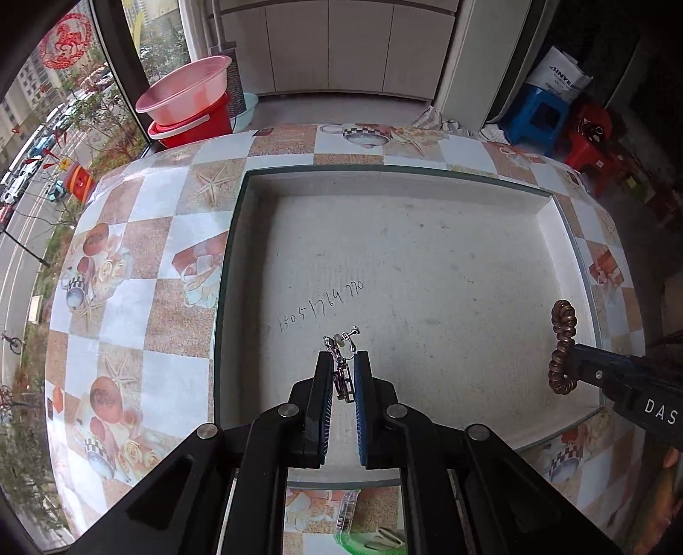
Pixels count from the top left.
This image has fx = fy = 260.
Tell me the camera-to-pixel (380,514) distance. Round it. Approximately 5 inches.
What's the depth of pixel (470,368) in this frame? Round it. Pixel (470,368) sits about 6 inches away.
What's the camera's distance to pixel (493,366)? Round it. I'd estimate 6 inches.
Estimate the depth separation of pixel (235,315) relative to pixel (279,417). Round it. 3 inches, approximately.
